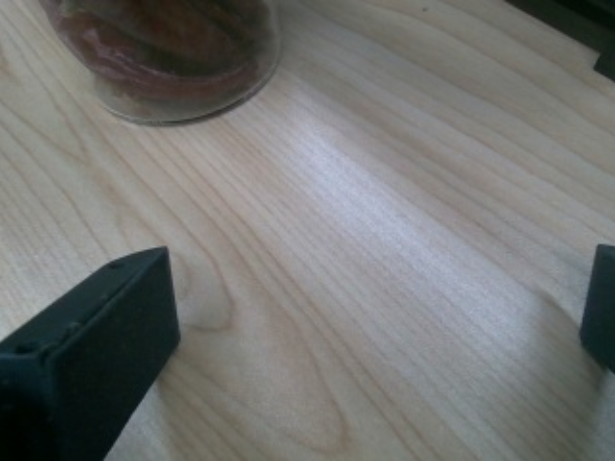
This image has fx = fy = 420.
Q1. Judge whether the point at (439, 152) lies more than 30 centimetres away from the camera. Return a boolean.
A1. False

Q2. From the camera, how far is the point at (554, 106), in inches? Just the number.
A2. 5

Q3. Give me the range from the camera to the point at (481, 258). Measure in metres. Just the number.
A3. 0.10

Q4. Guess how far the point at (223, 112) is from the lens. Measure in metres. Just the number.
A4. 0.13

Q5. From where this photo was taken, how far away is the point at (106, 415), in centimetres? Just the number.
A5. 6

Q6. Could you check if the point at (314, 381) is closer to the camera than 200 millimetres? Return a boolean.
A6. True

